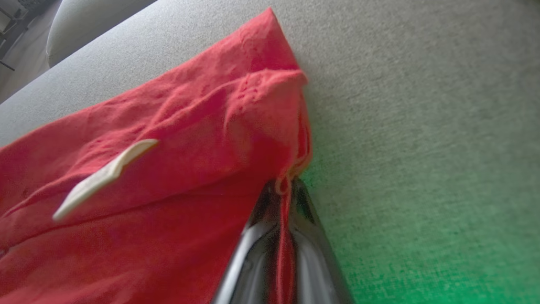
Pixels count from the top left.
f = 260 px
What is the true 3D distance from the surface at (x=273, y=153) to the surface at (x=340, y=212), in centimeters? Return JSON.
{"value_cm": 3.1}
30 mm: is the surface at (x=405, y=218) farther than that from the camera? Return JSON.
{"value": true}
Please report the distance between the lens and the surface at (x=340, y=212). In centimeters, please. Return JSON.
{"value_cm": 8.9}
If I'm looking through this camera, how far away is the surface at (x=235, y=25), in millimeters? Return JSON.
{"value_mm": 158}
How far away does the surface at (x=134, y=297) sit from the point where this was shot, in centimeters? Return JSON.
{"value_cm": 9.7}
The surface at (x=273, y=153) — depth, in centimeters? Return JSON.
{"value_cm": 9.2}
